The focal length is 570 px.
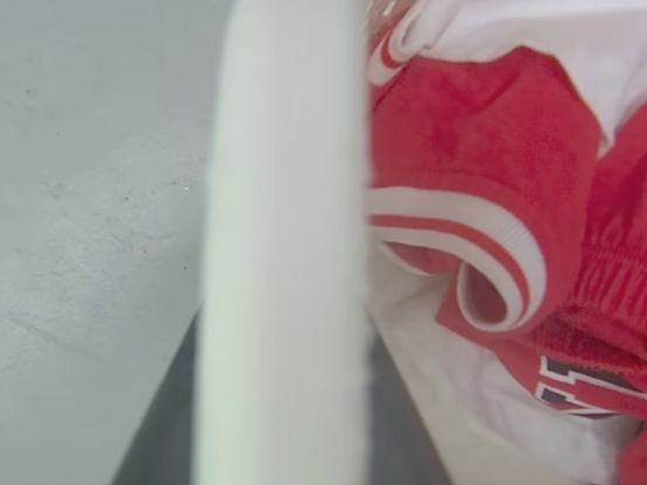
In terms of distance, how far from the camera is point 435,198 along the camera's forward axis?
0.502 ft

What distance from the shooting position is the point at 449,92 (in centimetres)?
16.4

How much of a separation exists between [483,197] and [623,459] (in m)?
0.12

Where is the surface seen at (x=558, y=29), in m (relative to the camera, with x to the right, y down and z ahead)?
(0.066, -0.060, 0.163)

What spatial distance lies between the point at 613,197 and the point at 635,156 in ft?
0.04

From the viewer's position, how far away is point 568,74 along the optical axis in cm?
15.8

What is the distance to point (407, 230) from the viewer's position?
6.29 inches

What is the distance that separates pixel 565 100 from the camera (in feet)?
0.51

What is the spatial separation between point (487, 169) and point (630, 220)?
0.05 metres

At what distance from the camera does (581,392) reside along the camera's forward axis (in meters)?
0.19

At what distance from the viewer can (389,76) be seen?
0.565 ft

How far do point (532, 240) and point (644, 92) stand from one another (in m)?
0.06

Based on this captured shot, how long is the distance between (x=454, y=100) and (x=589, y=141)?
38 millimetres

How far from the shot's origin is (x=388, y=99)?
0.561 ft

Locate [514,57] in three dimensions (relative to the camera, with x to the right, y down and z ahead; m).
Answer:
(0.053, -0.051, 0.161)

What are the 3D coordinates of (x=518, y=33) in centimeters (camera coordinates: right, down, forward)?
(5.5, -5.9, 16.3)

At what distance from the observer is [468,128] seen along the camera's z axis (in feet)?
0.52
